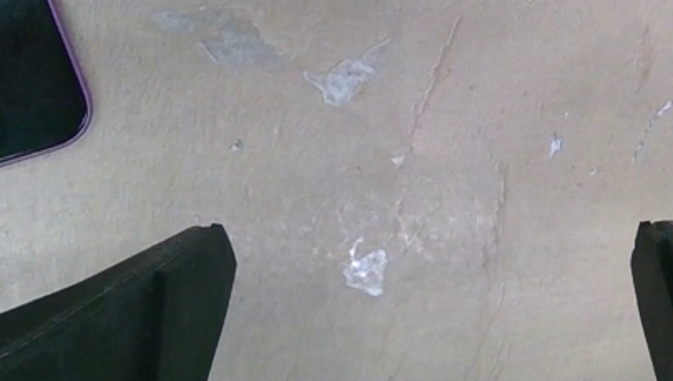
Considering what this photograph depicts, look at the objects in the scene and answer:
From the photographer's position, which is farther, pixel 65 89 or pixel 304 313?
pixel 304 313

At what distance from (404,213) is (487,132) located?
42 mm

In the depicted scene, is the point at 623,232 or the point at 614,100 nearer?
the point at 614,100

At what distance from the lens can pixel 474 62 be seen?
0.803ft

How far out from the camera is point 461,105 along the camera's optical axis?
0.816ft

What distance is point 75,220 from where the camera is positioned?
0.746 ft

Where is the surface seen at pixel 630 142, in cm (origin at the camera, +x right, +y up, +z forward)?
(11.9, 1.9, 27.3)

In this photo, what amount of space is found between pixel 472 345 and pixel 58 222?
152mm

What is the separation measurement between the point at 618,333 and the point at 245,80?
0.193 m

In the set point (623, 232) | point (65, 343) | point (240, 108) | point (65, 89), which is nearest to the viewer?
point (65, 343)

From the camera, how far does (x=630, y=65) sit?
26.3 centimetres

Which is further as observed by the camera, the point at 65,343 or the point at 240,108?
the point at 240,108

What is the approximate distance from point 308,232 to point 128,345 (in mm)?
137

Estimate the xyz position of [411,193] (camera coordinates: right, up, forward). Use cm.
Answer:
(2.7, -0.1, 25.4)

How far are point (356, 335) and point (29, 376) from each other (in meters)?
0.182

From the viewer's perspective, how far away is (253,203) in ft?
0.786

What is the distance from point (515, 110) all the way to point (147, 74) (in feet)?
0.411

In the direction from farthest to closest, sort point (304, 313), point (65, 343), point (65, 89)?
point (304, 313)
point (65, 89)
point (65, 343)

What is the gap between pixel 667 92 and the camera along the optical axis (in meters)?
0.271

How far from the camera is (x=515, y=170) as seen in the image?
262 millimetres

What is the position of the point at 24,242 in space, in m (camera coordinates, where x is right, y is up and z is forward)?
(-0.087, -0.014, 0.226)

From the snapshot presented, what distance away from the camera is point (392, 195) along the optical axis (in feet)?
0.828

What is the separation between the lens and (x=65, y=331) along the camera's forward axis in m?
0.097
